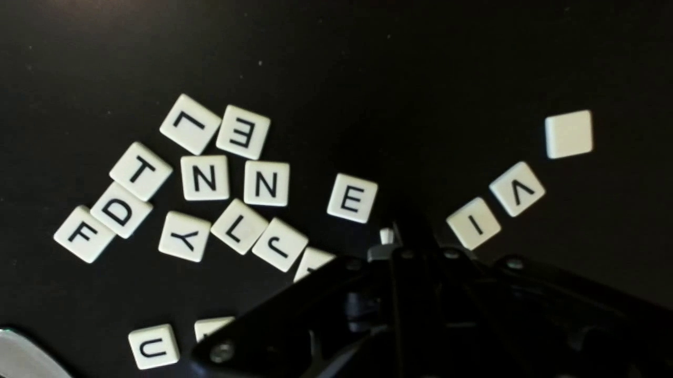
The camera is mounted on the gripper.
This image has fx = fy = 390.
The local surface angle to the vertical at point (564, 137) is 89°.
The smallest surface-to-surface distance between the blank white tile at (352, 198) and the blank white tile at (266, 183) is 18 millimetres.
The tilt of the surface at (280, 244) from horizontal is 1°.
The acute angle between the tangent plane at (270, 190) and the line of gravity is 89°.
